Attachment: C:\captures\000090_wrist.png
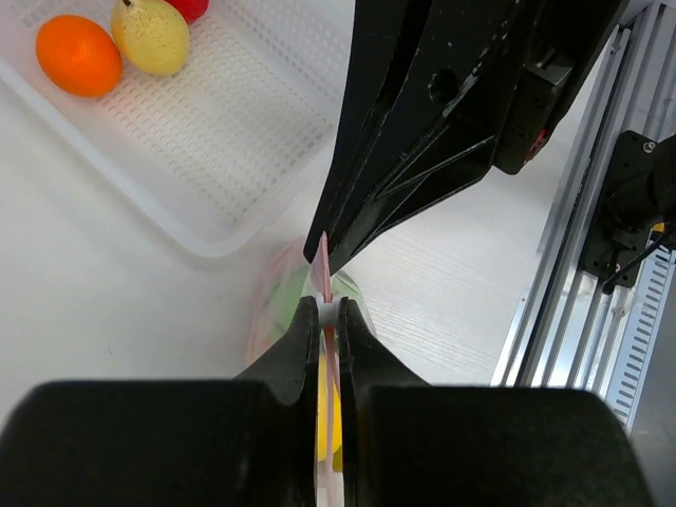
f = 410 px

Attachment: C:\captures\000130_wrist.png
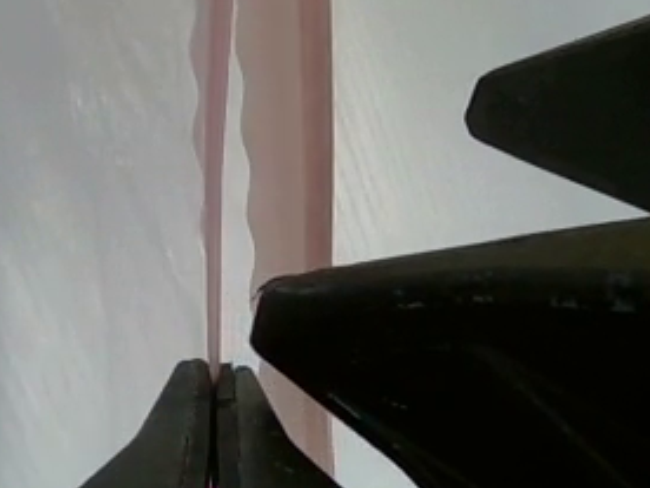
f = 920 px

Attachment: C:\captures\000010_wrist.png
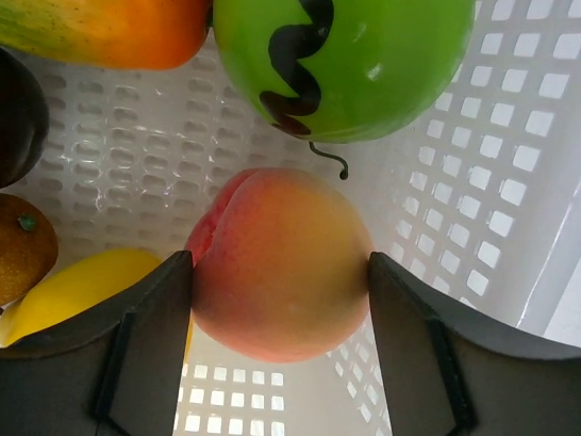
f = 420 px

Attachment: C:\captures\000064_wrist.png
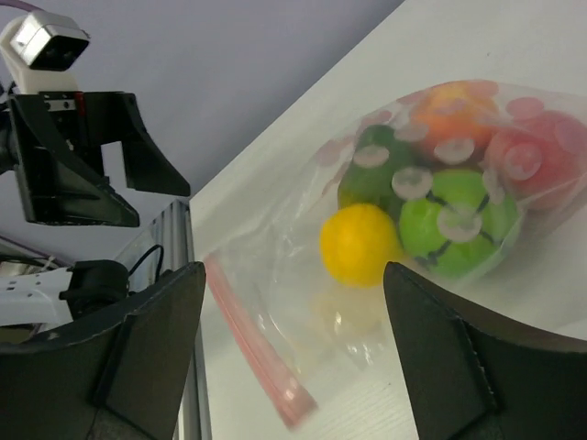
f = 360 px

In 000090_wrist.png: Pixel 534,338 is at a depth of 47.6cm.
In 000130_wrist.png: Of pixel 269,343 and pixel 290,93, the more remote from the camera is pixel 290,93.
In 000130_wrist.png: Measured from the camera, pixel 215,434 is 11.1cm away.
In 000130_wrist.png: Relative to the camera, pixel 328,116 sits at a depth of 31.7cm.
